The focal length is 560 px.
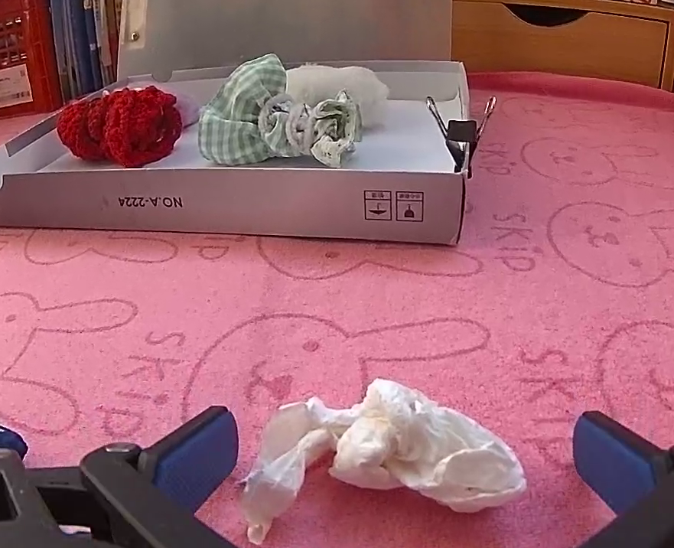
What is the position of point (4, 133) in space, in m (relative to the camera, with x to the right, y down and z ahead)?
(-0.336, -0.137, 0.488)

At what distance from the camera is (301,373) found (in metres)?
0.189

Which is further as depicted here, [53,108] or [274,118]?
[53,108]

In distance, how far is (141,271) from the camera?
0.246m

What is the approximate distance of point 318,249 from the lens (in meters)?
0.253

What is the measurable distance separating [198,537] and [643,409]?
149mm

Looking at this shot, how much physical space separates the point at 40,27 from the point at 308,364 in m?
0.509

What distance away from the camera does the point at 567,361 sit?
0.183 meters

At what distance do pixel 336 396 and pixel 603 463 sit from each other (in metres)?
0.091

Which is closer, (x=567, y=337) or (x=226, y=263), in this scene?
(x=567, y=337)

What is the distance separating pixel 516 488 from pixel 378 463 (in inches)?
1.33

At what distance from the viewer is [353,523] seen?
0.139 meters

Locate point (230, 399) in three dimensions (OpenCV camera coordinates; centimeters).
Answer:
(-3.5, 4.0, 18.0)

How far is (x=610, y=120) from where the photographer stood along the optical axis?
0.398m

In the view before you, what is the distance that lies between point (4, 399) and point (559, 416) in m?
0.192

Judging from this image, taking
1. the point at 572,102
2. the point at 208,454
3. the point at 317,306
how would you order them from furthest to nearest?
the point at 572,102
the point at 317,306
the point at 208,454

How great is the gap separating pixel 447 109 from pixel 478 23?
124 millimetres

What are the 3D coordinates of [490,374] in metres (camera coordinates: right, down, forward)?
(0.050, 0.033, 0.182)

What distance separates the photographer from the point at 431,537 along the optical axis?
0.438 ft

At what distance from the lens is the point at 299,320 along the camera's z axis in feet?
0.696

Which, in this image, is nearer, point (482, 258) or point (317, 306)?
point (317, 306)

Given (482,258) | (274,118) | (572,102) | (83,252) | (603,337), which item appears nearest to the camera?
(603,337)

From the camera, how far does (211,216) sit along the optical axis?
26.4cm
